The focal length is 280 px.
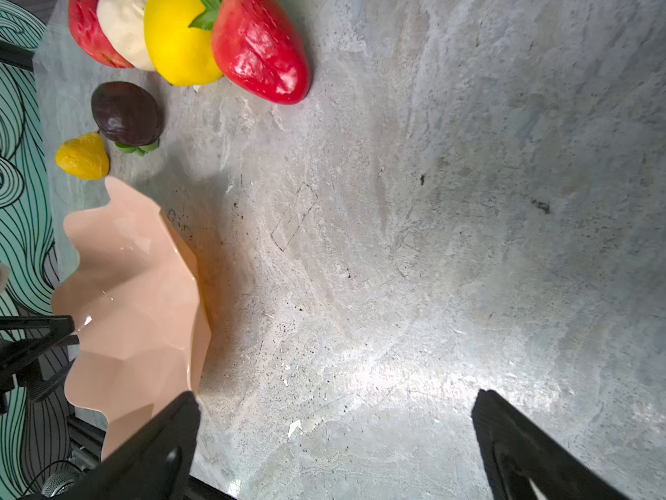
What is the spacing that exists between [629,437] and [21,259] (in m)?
0.904

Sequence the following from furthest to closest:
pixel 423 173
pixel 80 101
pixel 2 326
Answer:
1. pixel 80 101
2. pixel 2 326
3. pixel 423 173

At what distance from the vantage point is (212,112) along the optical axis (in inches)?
10.60

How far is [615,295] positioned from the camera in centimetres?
12.1

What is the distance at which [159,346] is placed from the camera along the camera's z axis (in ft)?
0.943

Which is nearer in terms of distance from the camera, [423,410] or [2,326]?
[423,410]

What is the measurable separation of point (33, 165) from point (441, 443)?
2.938 feet

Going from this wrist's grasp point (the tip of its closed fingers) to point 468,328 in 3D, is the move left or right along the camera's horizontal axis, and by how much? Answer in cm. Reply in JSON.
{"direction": "right", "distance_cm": 7.5}

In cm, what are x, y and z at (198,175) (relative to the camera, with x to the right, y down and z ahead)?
(-13.9, -7.2, 29.0)

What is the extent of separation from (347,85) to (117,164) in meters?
0.381

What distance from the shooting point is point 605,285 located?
0.403 ft

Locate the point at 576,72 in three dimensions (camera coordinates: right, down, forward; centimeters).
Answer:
(10.9, -7.4, 12.3)

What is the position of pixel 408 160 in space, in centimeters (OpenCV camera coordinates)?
(4.6, -5.0, 16.7)

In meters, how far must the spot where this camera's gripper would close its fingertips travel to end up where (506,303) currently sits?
0.105

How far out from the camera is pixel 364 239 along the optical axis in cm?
18.8

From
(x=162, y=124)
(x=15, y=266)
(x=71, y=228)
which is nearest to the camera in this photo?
(x=71, y=228)

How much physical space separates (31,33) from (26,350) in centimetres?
69.6

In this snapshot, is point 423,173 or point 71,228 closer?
point 423,173

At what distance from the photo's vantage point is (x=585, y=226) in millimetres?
125

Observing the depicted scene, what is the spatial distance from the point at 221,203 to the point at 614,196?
0.274 meters

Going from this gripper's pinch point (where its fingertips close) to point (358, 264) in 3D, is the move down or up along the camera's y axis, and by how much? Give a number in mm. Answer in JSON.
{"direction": "up", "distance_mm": 40}

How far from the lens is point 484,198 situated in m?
0.147

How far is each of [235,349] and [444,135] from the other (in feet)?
0.805

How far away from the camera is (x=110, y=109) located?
0.277 metres

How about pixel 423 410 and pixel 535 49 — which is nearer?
pixel 535 49

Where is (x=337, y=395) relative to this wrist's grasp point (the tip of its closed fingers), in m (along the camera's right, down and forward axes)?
(0.004, 0.051, 0.114)

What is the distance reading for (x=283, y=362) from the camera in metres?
0.237
